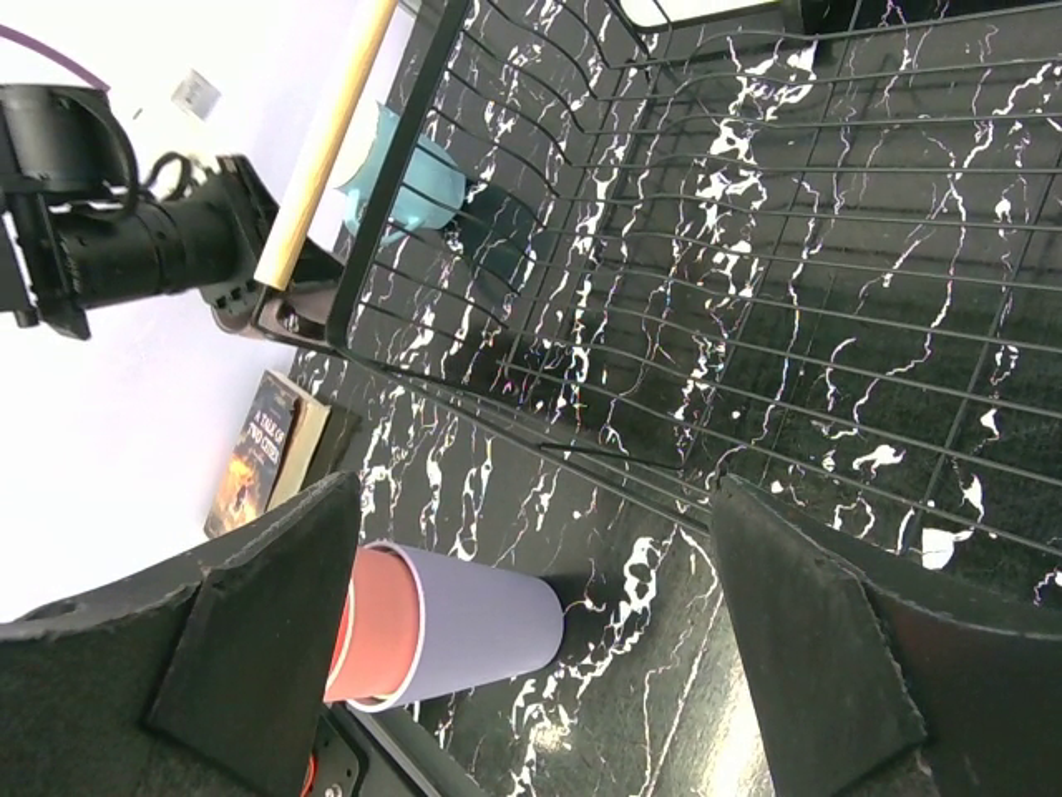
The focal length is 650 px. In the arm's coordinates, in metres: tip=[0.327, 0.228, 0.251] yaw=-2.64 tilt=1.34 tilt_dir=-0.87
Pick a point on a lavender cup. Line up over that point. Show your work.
Lavender cup: at (498, 623)
Spot straight below the gripper: (856, 583)
Offset right in the image ≈ -0.175 m
Offset up in the image ≈ -0.012 m
Image right, in the arm's axes = (cos(yaw), sin(yaw)) = (cos(-2.64), sin(-2.64)) = (-0.877, -0.481)
Image up, in the arm's axes = (-sin(yaw), cos(yaw)) = (0.481, -0.877)
Move = offset right × image right + offset up × image up = -0.175 × (-0.877, -0.481) + (-0.012) × (0.481, -0.877) = (0.148, 0.095) m
New position = tip + move = (0.327, 0.228) + (0.148, 0.095) = (0.475, 0.323) m
Length of the move = √(0.148² + 0.095²) = 0.176 m
Lined up already (within 0.02 m)? 0.176 ≥ 0.02, so no
